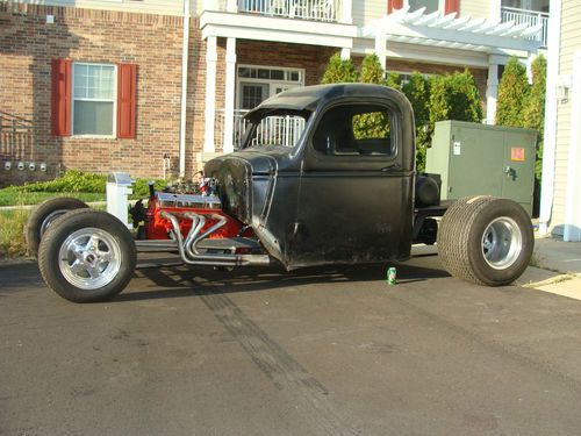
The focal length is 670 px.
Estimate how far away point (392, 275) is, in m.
7.172
